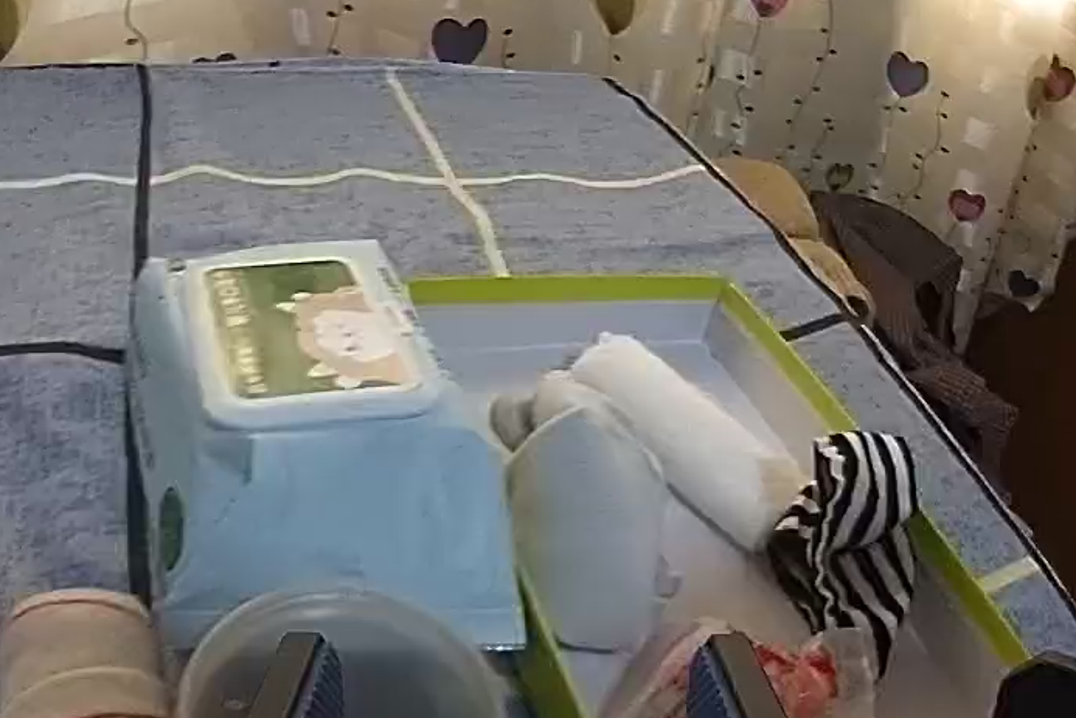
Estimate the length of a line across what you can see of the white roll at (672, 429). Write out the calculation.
Real span ≈ 9.6 cm
Edge pixels: (581, 356), (780, 516)
Apparent span = √((780 - 581)² + (516 - 356)²) = 255 px
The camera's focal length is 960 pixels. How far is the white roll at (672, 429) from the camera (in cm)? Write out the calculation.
Depth = focal length · real span / apparent span = 960 · 9.6 / 255 = 36.1 cm
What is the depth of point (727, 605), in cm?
30.9
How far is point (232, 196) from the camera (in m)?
0.446
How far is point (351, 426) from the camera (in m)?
0.242
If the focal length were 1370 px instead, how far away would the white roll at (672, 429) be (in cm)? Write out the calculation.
Depth = focal length · real span / apparent span = 1370 · 9.6 / 255 = 51.6 cm
